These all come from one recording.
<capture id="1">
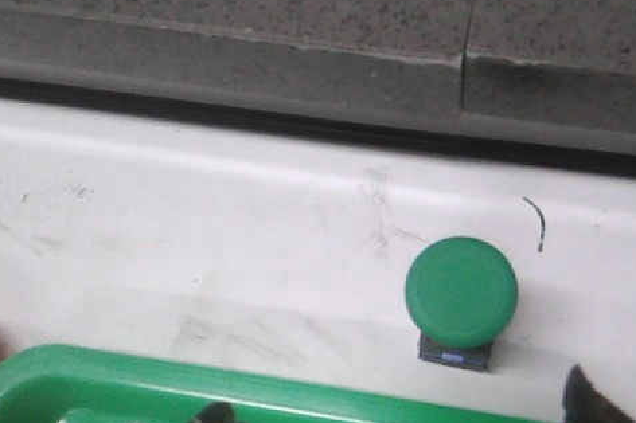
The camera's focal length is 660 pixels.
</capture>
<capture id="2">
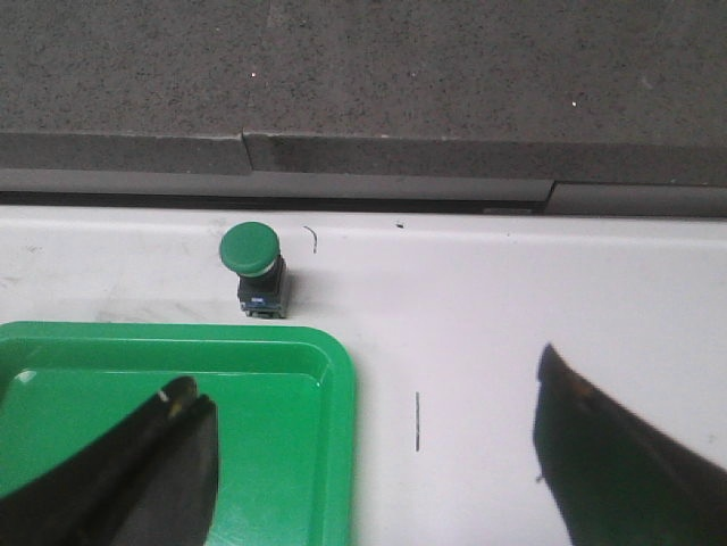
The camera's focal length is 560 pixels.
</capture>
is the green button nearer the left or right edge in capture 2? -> left
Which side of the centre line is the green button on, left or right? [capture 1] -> right
